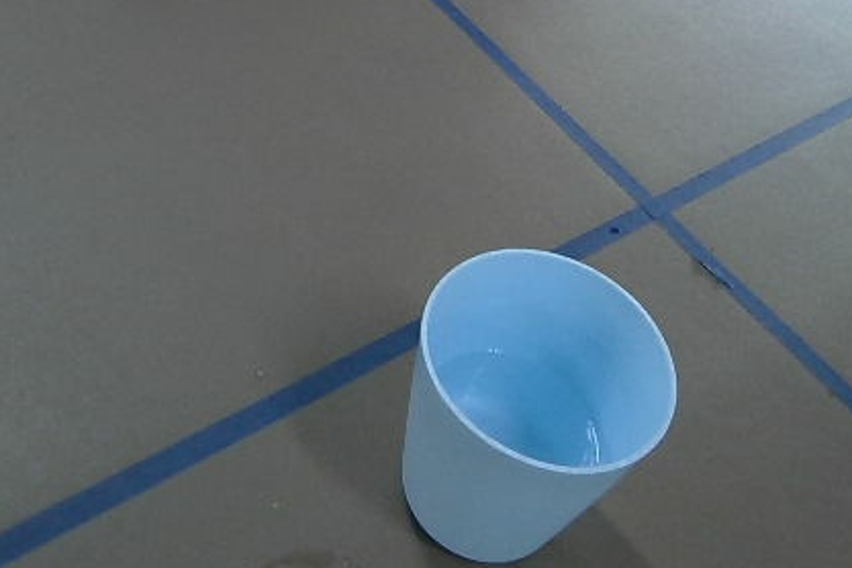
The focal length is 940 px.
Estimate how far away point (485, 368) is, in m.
0.34
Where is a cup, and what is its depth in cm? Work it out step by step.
Position in the image: (542, 395)
Endpoints: (518, 558), (564, 258)
Size in the image = sqrt((564 - 518)^2 + (558 - 258)^2) = 304 px
True size ≈ 9.9 cm
Distance from the camera = focal length * true size / size in the image = 940 * 9.9 / 304 = 30.6 cm
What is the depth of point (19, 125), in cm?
41.1
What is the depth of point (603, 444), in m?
0.32
